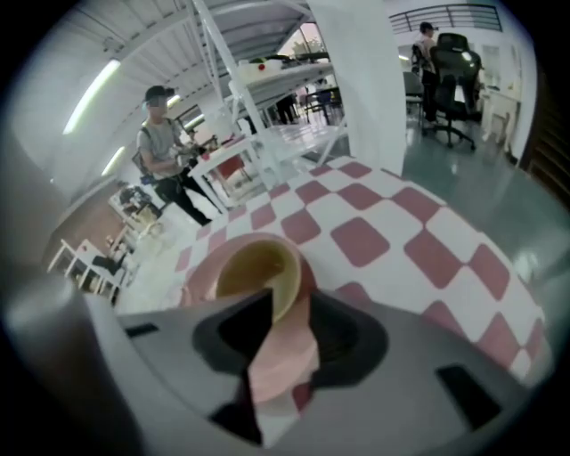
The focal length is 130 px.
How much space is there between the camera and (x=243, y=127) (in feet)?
12.46

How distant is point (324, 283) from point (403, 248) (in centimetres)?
12.5

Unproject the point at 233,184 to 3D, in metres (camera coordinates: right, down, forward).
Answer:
(-1.079, -0.784, 2.460)

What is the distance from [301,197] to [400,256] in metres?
0.23

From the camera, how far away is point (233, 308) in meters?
0.06

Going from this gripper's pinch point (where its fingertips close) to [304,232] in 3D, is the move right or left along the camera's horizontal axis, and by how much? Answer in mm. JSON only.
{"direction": "right", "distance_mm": 36}

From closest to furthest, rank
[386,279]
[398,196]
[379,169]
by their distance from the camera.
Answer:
[386,279] < [398,196] < [379,169]

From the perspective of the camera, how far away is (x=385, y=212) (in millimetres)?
206

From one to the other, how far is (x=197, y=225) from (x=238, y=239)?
7.996 feet

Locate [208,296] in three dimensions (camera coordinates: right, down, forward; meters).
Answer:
(-0.152, 0.137, 0.214)

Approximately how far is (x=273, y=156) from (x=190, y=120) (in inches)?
214.61

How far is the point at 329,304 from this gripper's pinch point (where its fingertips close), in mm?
47

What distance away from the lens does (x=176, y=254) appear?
1.81 meters

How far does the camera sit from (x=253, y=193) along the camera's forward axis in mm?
1887

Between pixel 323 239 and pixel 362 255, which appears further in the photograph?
pixel 323 239

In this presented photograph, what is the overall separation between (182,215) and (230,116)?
3.40 m

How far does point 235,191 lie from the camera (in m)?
2.21

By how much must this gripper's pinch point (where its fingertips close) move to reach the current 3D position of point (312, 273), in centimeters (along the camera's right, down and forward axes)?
(3.5, 0.6, 4.5)

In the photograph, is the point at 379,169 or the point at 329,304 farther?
the point at 379,169

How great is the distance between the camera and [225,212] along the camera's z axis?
4.046ft

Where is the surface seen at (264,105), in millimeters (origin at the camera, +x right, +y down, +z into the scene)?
(-293, -1423, 1268)

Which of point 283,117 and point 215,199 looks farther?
point 283,117

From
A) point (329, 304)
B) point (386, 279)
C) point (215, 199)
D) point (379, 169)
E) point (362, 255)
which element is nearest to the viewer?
point (329, 304)

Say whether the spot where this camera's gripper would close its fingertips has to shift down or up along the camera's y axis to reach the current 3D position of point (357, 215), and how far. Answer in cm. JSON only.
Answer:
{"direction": "up", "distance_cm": 6.9}

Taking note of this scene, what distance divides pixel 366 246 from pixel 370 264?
31mm

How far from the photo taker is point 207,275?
23.0 cm

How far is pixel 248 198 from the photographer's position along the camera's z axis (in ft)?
6.06
